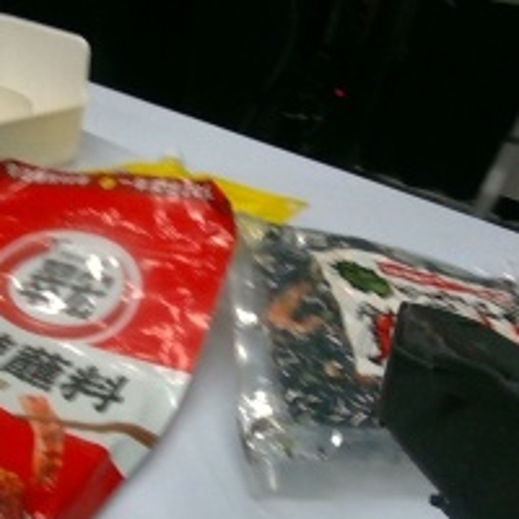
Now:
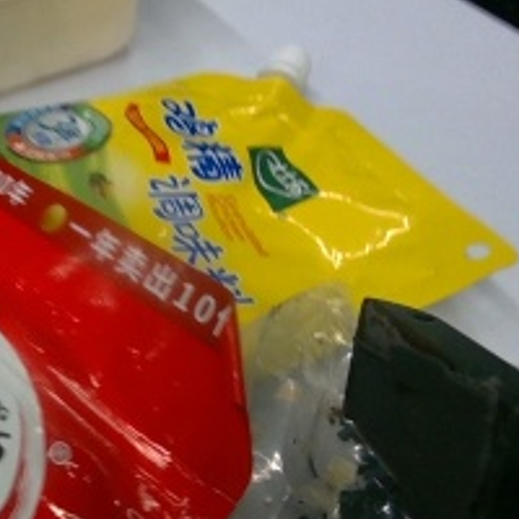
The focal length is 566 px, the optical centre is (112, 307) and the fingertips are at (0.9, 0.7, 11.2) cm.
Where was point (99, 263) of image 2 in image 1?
[141, 192]
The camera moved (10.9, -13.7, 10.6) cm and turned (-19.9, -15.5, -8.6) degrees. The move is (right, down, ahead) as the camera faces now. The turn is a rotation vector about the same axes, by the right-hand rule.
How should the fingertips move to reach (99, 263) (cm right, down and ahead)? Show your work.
Same point in image 1: (141, 192)
Lens distortion: small
Corrected for the turn = (141, 192) rotated by (19.9, 15.5, 8.6) degrees = (357, -34)
Parallax in y = -34 − 263 = -297 px
Pixels from centre = -34 − 307 = -341 px
Depth = (focal length × move down − pixels from centre × move ahead) / parallax = (566 × (-13.7) − (-341) × 10.6) / (-297) = (-7754.2 − (-3614.6)) / (-297) = -4139.6 / (-297) = 13.9 cm
Right of the camera = (x − centre x) × depth / focal length = (99 − 112) × 13.9 / 566 = -0.3 cm
Down from the camera = (y − centre y) × depth / focal length = (263 − 307) × 13.9 / 566 = -1.1 cm
From the fingertips = (right, down, depth) − fingertips = (-0.3, -1.1, 13.9) − (0.9, 0.7, 11.2) = (-1.2, -1.8, 2.7) cm
Between the fingers? no
